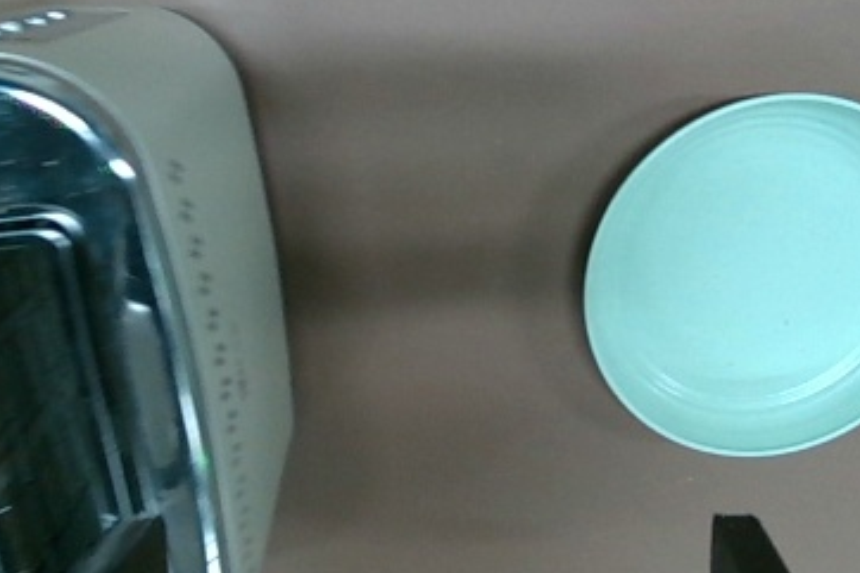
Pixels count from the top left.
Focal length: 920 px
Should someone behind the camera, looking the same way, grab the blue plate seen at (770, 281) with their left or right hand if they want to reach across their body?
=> left
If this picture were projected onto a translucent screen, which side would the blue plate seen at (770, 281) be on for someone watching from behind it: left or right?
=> left
